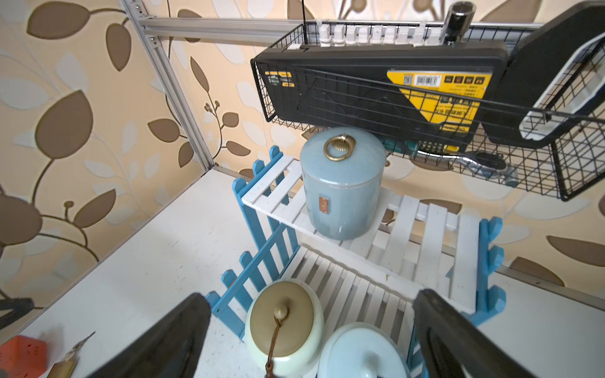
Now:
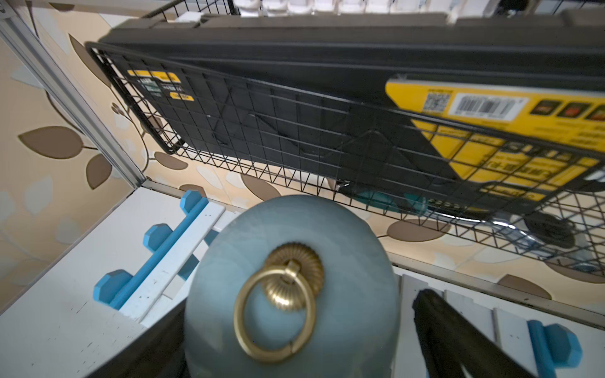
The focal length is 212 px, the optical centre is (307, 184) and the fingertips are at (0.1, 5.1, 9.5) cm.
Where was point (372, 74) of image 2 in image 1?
[381, 68]
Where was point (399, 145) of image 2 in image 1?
[395, 103]
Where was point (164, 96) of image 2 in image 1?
[278, 84]
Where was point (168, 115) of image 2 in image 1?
[276, 95]
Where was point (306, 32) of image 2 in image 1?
[354, 52]
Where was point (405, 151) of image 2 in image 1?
[399, 106]
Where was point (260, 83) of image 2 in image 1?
[332, 74]
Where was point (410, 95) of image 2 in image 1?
[397, 77]
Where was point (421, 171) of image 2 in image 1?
[408, 118]
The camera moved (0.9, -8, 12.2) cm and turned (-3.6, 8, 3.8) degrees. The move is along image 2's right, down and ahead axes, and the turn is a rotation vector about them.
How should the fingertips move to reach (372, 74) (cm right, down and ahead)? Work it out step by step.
In image 1: (381, 68)
Lens distortion: small
Without the rotation = (381, 68) rotated by (3.6, -8, -3.8) degrees = (343, 51)
Disparity in x = 343 - 372 = -29 px
Pixels from centre = 343 - 307 = 36 px
Depth = (focal length · move right - pixels from centre · move ahead) / disparity = (212 · 0.9 - 36 · 12.2) / (-29) = (190.8 - 439.2) / (-29) = -248.4 / (-29) = 8.6 cm
Right of the camera ≈ 2.6 cm
Down from the camera ≈ -4.1 cm
From the fingertips = (right, down, depth) - fingertips = (2.6, -4.1, 8.6) - (0.1, 5.1, 9.5) = (2.5, -9.2, -0.9) cm
Between the fingers? no
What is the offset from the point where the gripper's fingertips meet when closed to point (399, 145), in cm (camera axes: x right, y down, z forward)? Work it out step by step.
In image 1: (395, 103)
Lens distortion: small, but non-square pixels can throw off triangulation
Estimated depth ≈ 10.6 cm
Right of the camera ≈ 4.6 cm
Down from the camera ≈ -1.8 cm
From the fingertips = (right, down, depth) - fingertips = (4.6, -1.8, 10.6) - (0.1, 5.1, 9.5) = (4.5, -6.9, 1.1) cm
Between the fingers? no
